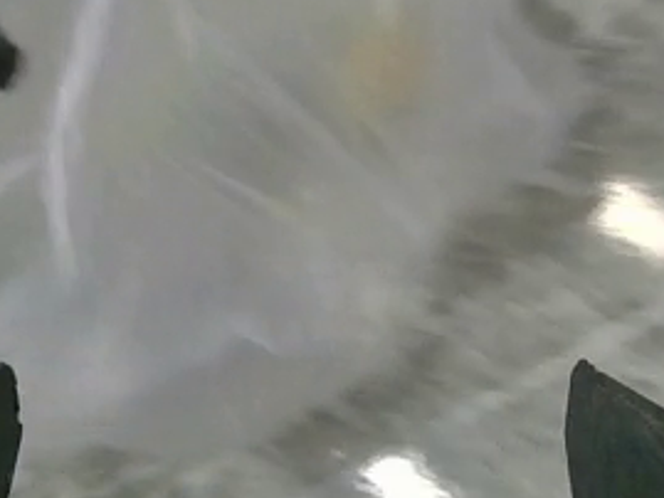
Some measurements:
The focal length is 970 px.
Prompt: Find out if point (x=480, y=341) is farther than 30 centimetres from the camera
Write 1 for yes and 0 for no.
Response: 1

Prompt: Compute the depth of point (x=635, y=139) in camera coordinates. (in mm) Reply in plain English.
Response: From the viewpoint of this photo, point (x=635, y=139) is 419 millimetres away.

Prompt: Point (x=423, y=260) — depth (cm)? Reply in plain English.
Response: In camera coordinates, point (x=423, y=260) has a depth of 45.0 centimetres.

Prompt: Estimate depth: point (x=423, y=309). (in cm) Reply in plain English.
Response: Measured from the camera, point (x=423, y=309) is 44.7 centimetres away.

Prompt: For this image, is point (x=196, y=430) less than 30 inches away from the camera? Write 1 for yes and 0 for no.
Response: 1

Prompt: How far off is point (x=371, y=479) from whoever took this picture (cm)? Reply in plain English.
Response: Point (x=371, y=479) sits 44.4 centimetres from the camera.

